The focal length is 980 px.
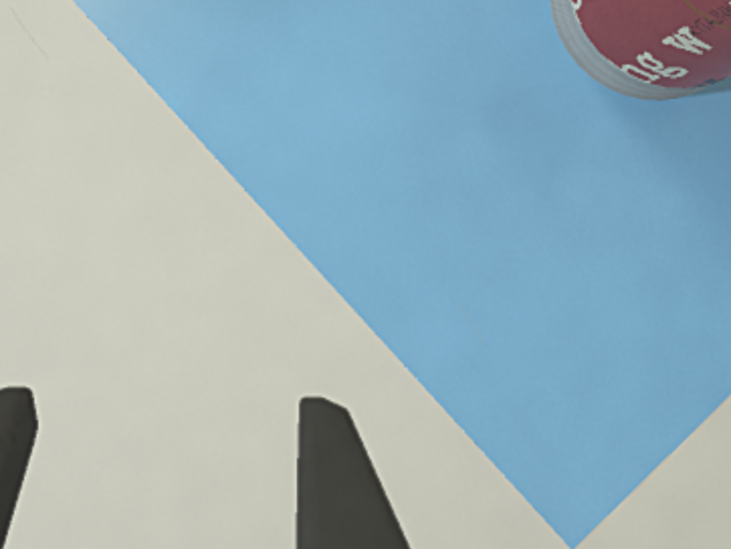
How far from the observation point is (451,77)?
0.269 m

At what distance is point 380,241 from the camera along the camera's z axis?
264 mm

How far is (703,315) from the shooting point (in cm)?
27.5

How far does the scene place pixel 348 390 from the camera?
26.2 cm

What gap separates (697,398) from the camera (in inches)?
10.80

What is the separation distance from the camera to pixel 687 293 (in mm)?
275

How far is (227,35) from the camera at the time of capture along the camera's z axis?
0.260 meters
